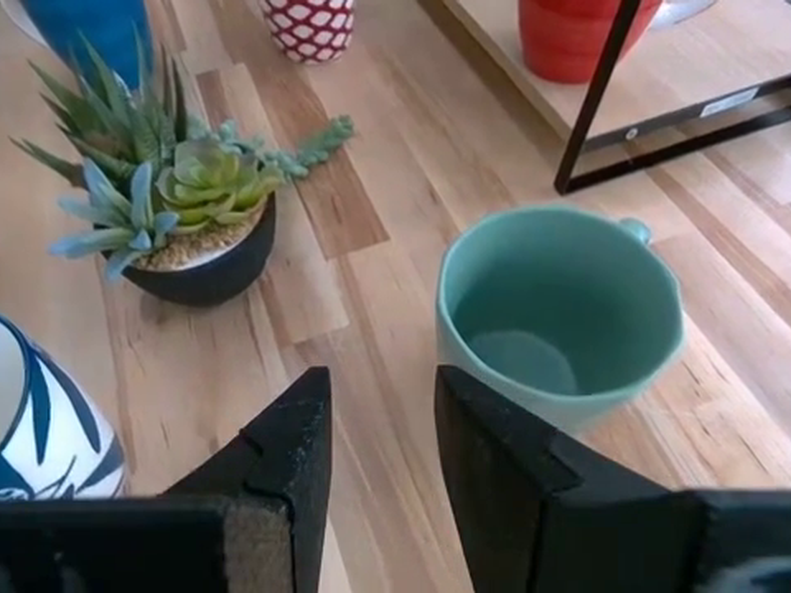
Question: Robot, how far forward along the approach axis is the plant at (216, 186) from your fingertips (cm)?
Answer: It's 18.1 cm.

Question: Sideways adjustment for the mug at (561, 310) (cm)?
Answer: Just about 9.8 cm right.

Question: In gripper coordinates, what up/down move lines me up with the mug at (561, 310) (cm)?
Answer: Move the gripper 4.2 cm down.

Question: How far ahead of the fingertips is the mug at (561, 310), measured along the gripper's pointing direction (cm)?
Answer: Approximately 14.7 cm.

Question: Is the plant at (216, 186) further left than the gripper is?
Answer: Yes.

